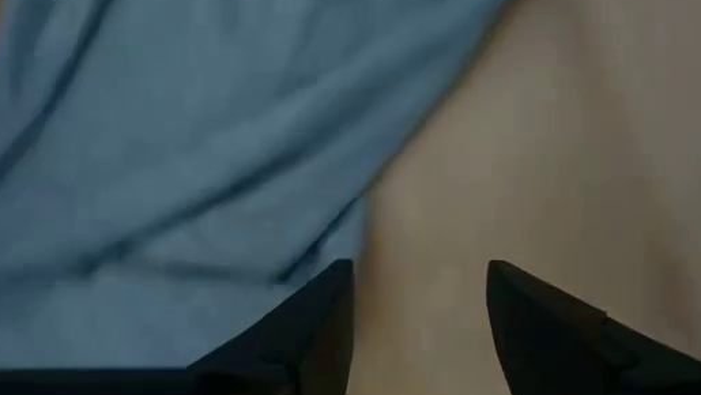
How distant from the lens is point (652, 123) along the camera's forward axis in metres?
0.138

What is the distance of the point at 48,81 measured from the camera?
0.811ft

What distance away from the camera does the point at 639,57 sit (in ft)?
0.457

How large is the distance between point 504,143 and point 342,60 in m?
0.071

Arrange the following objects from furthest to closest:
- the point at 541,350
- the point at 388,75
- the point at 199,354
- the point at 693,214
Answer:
the point at 199,354 > the point at 388,75 > the point at 693,214 > the point at 541,350

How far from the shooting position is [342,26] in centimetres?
17.7

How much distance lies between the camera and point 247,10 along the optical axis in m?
0.193

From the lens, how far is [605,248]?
14.4 centimetres

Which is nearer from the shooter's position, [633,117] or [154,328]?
[633,117]

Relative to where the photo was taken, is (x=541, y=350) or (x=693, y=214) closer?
(x=541, y=350)

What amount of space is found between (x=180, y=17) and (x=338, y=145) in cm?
10.0

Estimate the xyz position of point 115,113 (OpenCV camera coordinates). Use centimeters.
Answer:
(-11.7, -4.2, 23.0)

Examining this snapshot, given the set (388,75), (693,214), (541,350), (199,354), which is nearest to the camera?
(541,350)

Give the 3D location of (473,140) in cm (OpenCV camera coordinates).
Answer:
(4.6, -2.1, 16.1)

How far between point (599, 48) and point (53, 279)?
0.282m

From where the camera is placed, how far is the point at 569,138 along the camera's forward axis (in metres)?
0.148

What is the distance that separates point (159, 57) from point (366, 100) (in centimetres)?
10.8

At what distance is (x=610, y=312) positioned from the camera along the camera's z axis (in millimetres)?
144

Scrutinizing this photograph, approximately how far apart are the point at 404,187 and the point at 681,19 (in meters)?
0.108

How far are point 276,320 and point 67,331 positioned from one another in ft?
0.740

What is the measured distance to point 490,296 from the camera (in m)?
0.099

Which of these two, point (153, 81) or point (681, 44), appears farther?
point (153, 81)

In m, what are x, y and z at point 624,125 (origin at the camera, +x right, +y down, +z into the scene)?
(0.092, -0.024, 0.141)
